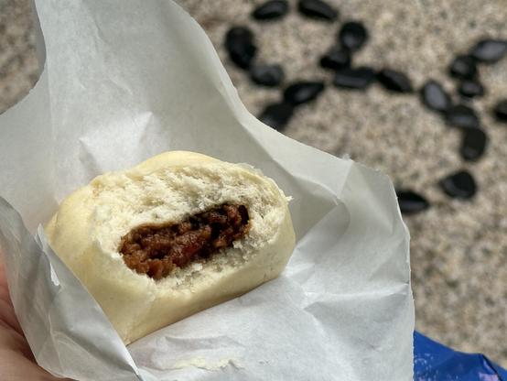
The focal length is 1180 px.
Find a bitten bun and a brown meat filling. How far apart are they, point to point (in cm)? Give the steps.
Bitten bun: at (166, 204), depth ≈ 39.4 cm
Brown meat filling: at (183, 240), depth ≈ 39.5 cm
Gap across the image ≈ 1.3 cm
Depth gap = 39.5 - 39.4 = 0.1 cm
Straight-line distance = √(gap across the image² + depth gap²) = √(1.3² + 0.1²) = 1.3 cm
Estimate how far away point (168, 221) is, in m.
0.394
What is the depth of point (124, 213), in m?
0.388
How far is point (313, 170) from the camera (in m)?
0.414
